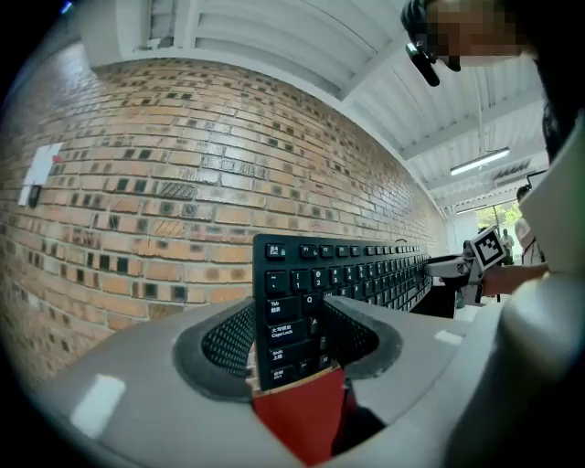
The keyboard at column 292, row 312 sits 9 cm from the camera.
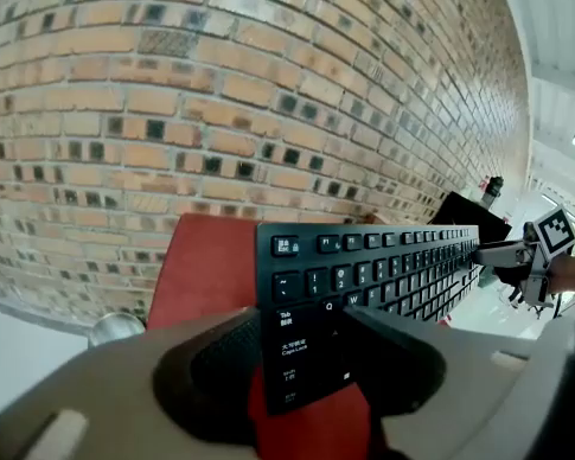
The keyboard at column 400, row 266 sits 11 cm from the camera.
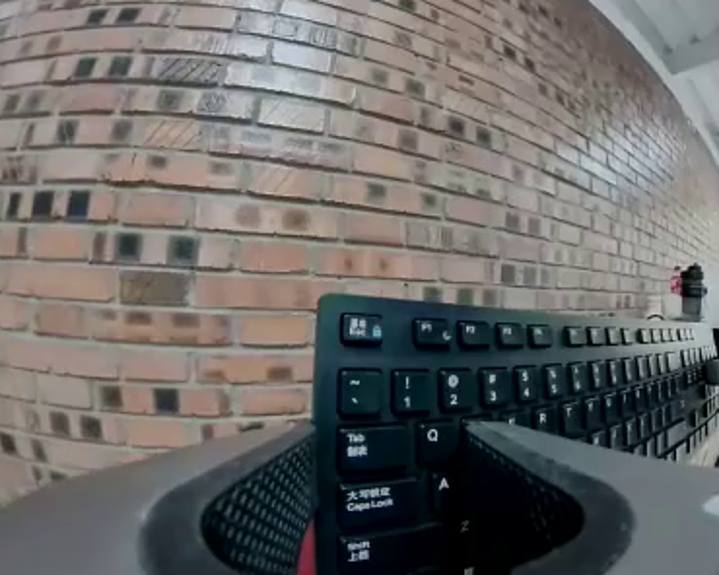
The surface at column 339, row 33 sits 47 cm from the camera.
